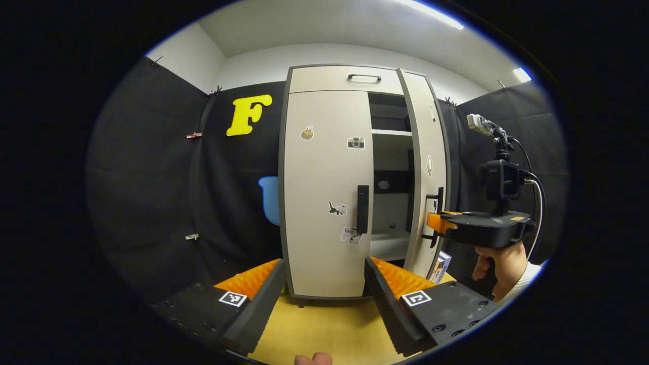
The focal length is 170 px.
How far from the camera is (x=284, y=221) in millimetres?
466

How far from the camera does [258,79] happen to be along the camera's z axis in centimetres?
80.7

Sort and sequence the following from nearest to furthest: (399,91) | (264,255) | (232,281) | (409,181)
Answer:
(232,281) → (399,91) → (409,181) → (264,255)

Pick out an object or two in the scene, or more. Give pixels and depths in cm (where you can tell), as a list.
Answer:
- pale sleeve (522, 284)
- shoe cabinet (334, 81): 44.2 cm

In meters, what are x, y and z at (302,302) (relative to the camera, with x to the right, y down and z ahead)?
(-0.116, 0.611, 0.568)

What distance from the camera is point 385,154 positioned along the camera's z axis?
2.487 ft

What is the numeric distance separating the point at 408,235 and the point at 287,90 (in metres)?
0.86

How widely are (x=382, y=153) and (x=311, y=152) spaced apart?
1.451 feet

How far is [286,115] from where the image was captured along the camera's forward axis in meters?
0.45

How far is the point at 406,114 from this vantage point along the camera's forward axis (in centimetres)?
62.2

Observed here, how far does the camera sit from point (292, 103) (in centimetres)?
44.7

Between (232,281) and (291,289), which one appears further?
(291,289)

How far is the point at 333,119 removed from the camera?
448mm

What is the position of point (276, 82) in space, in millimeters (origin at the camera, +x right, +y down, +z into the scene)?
(-332, -752, 822)

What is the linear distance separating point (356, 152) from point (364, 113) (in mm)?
142

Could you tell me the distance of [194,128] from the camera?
2.304 feet

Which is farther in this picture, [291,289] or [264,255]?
[264,255]

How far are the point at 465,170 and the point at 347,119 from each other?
0.91 meters
